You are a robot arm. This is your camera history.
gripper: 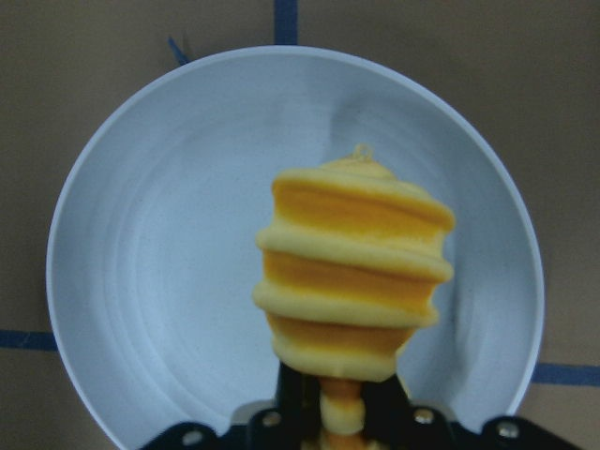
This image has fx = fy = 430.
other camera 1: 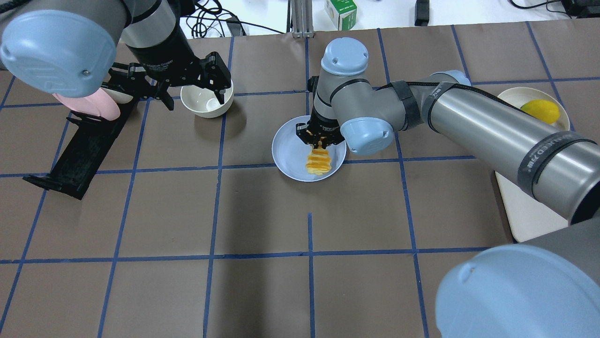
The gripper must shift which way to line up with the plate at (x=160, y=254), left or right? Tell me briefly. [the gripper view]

My answer: left.

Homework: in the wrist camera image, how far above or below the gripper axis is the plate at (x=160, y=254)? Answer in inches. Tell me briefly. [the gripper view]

Shift 1.6 inches up to line up.

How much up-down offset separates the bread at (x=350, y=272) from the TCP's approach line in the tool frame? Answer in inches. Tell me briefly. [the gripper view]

Approximately 1.9 inches up.

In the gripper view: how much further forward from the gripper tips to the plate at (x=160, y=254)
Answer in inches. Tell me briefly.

1.8 inches more.

